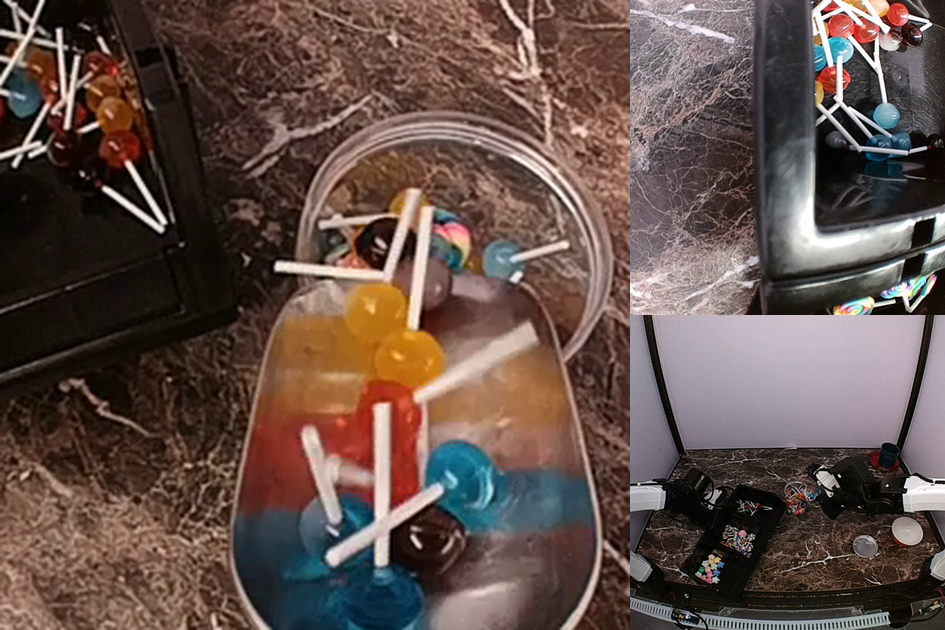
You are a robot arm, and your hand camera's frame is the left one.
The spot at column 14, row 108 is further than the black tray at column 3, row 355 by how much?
8.2 centimeters

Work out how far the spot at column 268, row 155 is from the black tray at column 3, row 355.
15.7 centimeters

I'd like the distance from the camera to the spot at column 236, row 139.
32.5 centimeters

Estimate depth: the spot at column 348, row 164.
21.1 centimeters

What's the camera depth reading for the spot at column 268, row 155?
32.2 centimeters

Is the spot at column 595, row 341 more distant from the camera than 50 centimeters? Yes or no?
no

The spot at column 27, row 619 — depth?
23.6 centimeters

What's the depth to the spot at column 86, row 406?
27.0 centimeters

